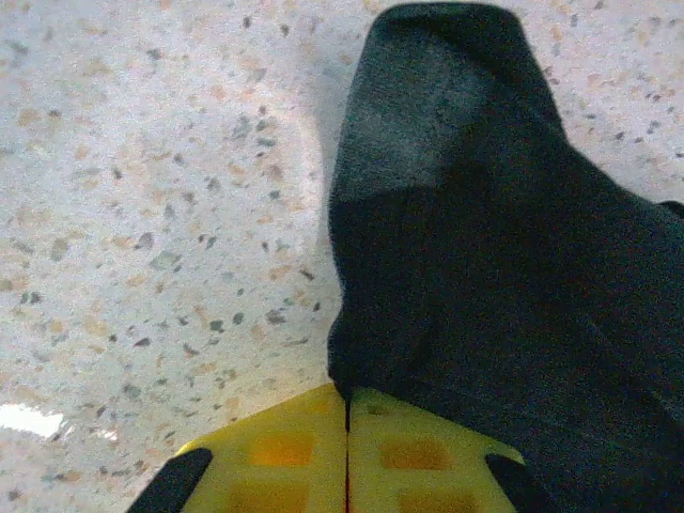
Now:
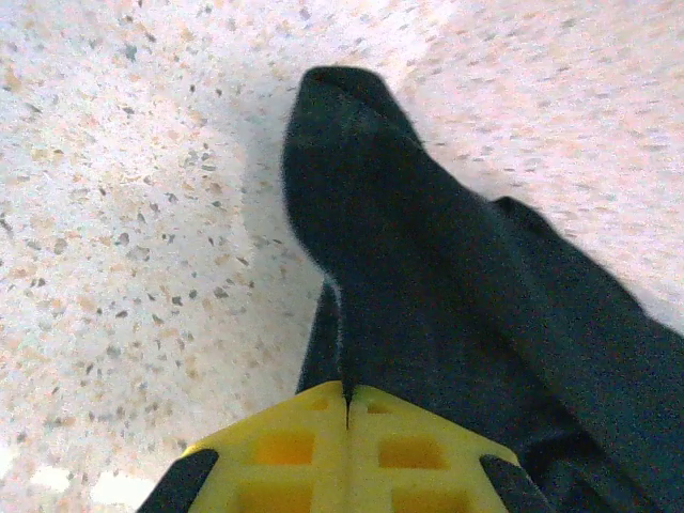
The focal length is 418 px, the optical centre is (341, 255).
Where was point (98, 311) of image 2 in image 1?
[112, 338]
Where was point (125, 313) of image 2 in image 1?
[147, 341]
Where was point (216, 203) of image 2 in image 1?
[274, 193]
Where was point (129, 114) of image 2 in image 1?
[156, 60]
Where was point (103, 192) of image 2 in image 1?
[117, 175]
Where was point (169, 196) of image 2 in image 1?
[209, 181]
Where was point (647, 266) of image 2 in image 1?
out of view
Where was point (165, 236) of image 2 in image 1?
[202, 238]
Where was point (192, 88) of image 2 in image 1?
[247, 21]
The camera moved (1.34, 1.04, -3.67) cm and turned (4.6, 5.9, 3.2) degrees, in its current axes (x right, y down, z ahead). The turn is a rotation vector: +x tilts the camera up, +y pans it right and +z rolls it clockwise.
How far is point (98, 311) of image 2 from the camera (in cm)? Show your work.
In image 1: (112, 338)
Lens distortion: small
Without the rotation = (112, 338) rotated by (-4.6, -5.9, -3.2) degrees = (53, 395)
Shift in y = 395 − 311 = 84 px
Pixels from centre = 395 − 255 = 140 px
Depth = (focal length × move down − pixels from centre × move ahead) / shift = (418 × 1.04 − 140 × (-3.67)) / 84 = (434.72 − (-513.8)) / 84 = 948.52 / 84 = 11.3 cm
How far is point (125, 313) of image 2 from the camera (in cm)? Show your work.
In image 1: (147, 341)
Lens distortion: small
Without the rotation = (147, 341) rotated by (-4.6, -5.9, -3.2) degrees = (93, 395)
Shift in y = 395 − 313 = 82 px
Pixels from centre = 395 − 255 = 140 px
Depth = (focal length × move down − pixels from centre × move ahead) / shift = (418 × 1.04 − 140 × (-3.67)) / 82 = (434.72 − (-513.8)) / 82 = 948.52 / 82 = 11.6 cm
